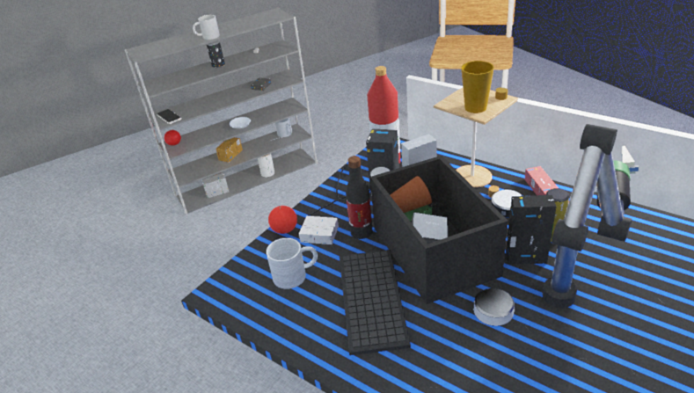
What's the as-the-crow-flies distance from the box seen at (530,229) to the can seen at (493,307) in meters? 0.21 m
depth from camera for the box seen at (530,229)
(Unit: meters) 1.29 m
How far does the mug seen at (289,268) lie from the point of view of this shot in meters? 1.33 m
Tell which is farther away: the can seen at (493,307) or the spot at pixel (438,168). The spot at pixel (438,168)
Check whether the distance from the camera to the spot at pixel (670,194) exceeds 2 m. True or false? False
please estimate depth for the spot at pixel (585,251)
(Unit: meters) 1.37 m
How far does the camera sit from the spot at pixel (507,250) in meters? 1.38 m
